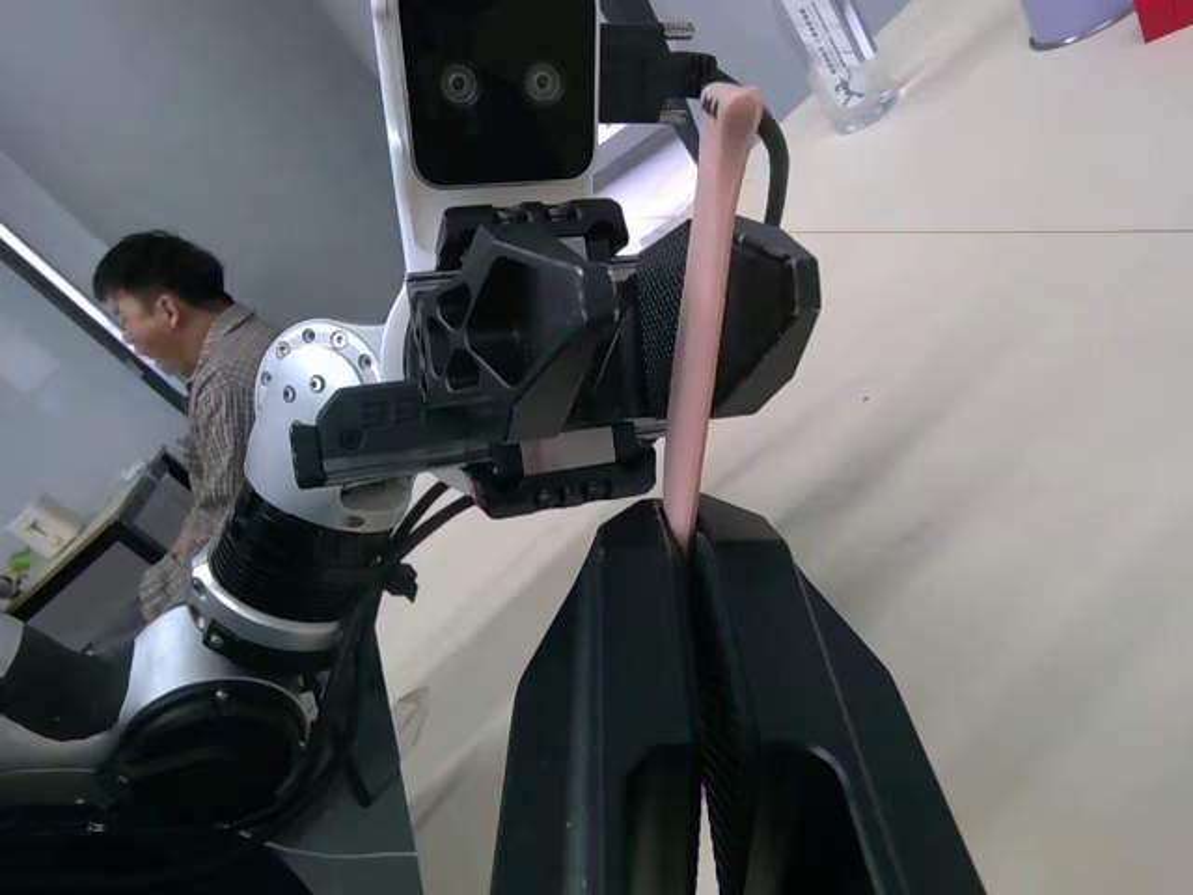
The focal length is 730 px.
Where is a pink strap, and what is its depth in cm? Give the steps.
Position in the image: (735, 107)
Edge pixels: (685, 549), (734, 87)
Apparent size = √((734 - 685)² + (549 - 87)²) = 465 px
True size ≈ 4.8 cm
Distance from the camera = focal length × true size / apparent size = 730 × 4.8 / 465 = 7.5 cm
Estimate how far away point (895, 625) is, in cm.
23.0
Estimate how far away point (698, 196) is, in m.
0.076
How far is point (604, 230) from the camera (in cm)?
15.5
